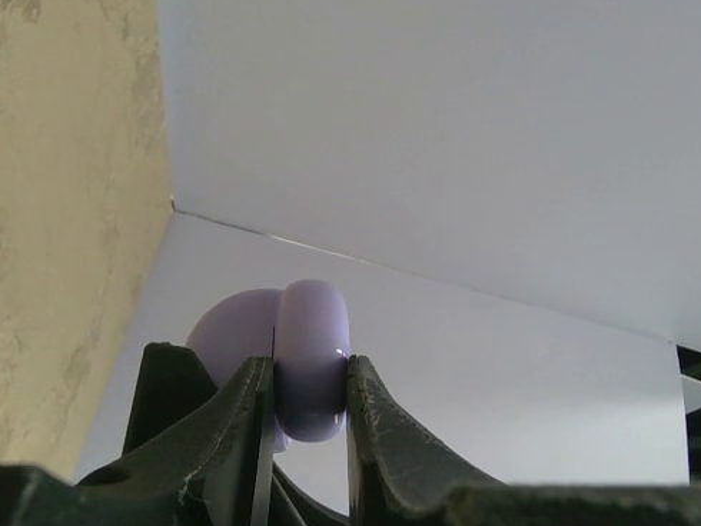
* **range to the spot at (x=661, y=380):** 99 cm
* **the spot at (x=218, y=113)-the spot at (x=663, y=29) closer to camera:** The spot at (x=663, y=29)
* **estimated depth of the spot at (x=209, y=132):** 72 cm
